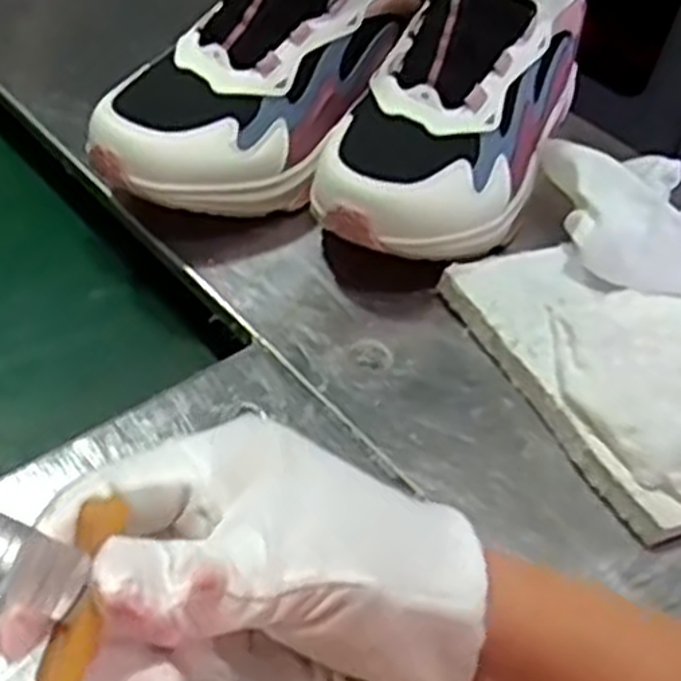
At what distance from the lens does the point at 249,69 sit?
0.49 meters

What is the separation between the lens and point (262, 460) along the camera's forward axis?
0.867ft

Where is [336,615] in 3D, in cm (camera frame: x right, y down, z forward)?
(-0.1, 6.8, 24.2)

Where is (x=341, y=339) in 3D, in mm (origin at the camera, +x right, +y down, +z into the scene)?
(0, -1, 460)

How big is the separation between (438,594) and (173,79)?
327 millimetres

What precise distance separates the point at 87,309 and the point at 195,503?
0.27 meters

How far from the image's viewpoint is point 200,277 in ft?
1.56

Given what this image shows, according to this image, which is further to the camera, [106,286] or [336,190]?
[106,286]

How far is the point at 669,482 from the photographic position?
0.40 meters

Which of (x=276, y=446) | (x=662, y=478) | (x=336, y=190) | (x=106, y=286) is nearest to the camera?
(x=276, y=446)

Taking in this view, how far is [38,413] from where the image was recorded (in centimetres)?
45.4

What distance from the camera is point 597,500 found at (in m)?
0.42

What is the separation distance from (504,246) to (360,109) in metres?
0.11

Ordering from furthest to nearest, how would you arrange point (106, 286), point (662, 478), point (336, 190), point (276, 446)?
point (106, 286) > point (336, 190) > point (662, 478) > point (276, 446)

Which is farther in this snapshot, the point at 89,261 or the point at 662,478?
the point at 89,261

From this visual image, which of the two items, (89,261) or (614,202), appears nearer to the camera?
(614,202)

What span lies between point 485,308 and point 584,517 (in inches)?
4.21

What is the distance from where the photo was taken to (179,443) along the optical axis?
262 mm

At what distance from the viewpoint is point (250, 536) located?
0.24 metres

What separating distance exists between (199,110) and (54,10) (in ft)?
3.13

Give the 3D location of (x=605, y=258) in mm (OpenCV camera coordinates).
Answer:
(127, -40, 475)

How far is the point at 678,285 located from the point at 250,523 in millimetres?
310

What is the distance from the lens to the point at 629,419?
0.41 meters
